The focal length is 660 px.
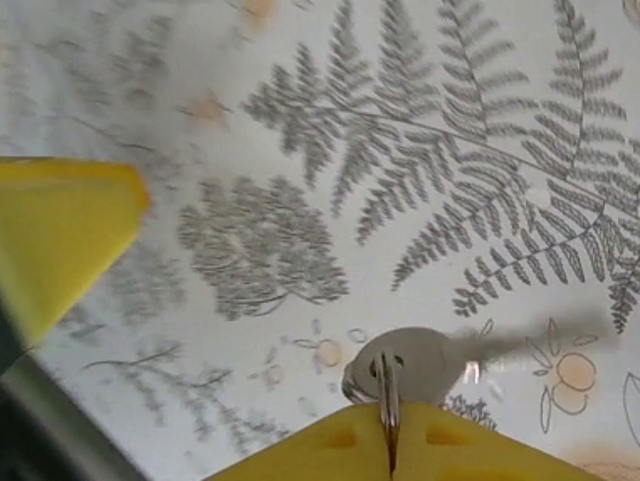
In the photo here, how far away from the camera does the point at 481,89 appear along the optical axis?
18.0 cm

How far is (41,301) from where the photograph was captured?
0.149m

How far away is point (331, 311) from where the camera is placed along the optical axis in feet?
0.726

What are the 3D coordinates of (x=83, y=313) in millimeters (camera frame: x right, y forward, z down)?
(-102, 297, 31)

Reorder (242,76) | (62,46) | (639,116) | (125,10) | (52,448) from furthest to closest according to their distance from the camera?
1. (52,448)
2. (62,46)
3. (125,10)
4. (242,76)
5. (639,116)

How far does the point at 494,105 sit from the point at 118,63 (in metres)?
0.158

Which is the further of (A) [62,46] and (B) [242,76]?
(A) [62,46]

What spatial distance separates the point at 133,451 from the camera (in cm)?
29.0

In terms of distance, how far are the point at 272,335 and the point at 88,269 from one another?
0.092 metres

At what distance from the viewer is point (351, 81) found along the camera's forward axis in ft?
0.670

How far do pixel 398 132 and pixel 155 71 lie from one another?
10.8cm

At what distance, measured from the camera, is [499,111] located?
178 mm

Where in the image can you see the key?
(403, 369)

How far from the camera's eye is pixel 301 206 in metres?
0.222

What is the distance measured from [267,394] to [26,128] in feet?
0.548

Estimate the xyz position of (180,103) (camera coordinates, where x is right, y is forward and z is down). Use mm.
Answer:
(-52, 248, -51)

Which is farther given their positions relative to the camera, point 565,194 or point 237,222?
point 237,222

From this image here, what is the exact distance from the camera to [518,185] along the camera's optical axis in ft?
0.586
